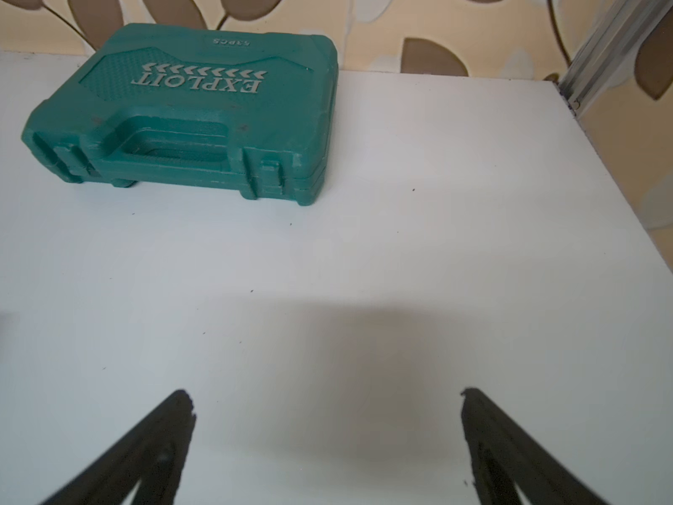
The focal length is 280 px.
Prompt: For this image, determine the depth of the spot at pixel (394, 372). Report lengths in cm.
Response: 19.3 cm

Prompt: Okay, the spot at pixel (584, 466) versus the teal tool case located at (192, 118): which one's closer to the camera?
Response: the spot at pixel (584, 466)

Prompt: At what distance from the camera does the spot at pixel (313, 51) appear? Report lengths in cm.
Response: 30.4 cm

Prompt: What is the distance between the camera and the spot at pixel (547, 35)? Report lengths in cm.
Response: 36.9 cm

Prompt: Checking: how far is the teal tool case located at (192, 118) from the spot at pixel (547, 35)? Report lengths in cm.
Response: 43.2 cm

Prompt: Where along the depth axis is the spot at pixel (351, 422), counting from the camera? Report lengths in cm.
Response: 17.5 cm

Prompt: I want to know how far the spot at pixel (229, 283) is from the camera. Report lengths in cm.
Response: 21.4 cm

